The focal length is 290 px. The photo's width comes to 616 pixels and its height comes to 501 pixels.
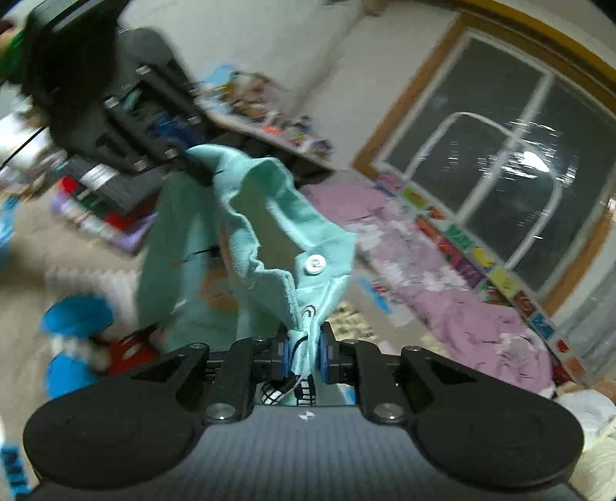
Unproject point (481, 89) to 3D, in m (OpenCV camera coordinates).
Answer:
(1.096, -1.054, 1.290)

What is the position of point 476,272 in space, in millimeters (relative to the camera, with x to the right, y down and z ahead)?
(902, 64, 1311)

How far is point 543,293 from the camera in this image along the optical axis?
110.7 cm

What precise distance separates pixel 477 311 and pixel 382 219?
2.192ft

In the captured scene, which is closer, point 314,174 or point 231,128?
point 231,128

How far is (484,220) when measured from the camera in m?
1.31

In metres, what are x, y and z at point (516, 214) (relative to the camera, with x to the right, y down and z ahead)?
(1.117, -0.242, 1.191)

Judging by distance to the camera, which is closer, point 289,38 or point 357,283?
point 357,283

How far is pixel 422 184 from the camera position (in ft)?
5.00

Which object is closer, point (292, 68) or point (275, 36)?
point (275, 36)

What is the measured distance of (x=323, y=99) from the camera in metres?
1.95

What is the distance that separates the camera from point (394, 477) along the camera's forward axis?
0.04m

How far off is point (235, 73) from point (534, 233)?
1931 mm

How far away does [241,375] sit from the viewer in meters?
0.07

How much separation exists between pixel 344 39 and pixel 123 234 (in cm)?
227.5

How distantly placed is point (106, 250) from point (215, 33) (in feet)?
5.12

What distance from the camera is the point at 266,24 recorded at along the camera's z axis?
1.38 metres

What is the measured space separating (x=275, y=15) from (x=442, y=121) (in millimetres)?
1281

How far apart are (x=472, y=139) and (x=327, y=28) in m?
1.35

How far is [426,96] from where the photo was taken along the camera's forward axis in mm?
1516

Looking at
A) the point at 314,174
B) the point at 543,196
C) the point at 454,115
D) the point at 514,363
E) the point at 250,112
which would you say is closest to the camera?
the point at 514,363

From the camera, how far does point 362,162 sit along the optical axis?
5.823 feet

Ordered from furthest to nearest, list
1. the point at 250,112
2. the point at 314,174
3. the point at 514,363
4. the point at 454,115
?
1. the point at 314,174
2. the point at 250,112
3. the point at 454,115
4. the point at 514,363
